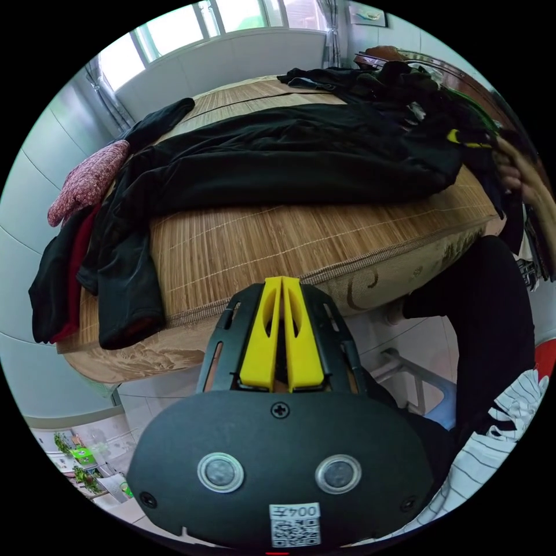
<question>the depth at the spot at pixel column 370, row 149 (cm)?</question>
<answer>Roughly 22.7 cm from the viewpoint.</answer>
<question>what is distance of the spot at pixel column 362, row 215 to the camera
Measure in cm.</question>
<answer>I'd estimate 21.6 cm.</answer>
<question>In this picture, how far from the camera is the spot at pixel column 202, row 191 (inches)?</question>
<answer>That's 9.0 in.</answer>
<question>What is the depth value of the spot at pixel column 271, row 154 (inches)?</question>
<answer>About 8.3 in from the camera.</answer>
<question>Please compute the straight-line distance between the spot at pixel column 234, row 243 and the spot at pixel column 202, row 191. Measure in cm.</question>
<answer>About 11.6 cm.</answer>
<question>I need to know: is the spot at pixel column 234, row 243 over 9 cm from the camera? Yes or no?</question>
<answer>yes</answer>
